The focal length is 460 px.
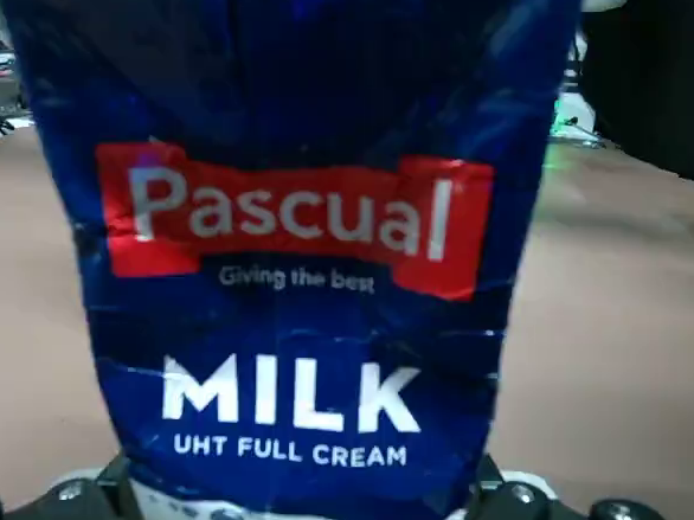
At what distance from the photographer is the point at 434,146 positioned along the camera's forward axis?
2.58 inches

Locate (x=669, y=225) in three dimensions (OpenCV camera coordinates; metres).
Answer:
(0.452, -0.048, 0.648)

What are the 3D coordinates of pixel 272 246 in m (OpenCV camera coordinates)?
(-0.012, -0.002, 0.072)

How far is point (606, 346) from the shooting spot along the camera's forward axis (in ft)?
1.16

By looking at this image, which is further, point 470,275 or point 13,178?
point 13,178

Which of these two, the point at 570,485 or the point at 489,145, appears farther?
the point at 570,485

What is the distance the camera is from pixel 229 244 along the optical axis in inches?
2.84

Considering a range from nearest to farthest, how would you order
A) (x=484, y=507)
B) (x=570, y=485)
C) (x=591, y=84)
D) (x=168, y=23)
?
1. (x=168, y=23)
2. (x=484, y=507)
3. (x=570, y=485)
4. (x=591, y=84)

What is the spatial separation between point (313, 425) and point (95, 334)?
0.129 feet

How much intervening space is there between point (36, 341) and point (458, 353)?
0.29 meters

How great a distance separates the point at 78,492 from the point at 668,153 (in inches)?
47.74

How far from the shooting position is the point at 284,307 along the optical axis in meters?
0.07

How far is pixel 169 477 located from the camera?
79 millimetres

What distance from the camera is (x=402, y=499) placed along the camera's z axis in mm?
78

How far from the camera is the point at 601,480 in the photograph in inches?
9.43

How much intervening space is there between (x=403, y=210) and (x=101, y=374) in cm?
5.7

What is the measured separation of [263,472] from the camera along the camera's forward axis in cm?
7.8

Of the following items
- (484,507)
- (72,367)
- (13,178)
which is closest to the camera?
(484,507)

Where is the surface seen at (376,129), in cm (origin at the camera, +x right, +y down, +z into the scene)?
(0.4, -1.8, 6.5)

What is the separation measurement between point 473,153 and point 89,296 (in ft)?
0.21

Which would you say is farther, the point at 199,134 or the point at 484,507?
the point at 484,507

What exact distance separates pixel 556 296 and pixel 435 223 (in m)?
0.39

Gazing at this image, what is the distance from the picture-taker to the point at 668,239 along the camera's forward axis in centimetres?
59.6
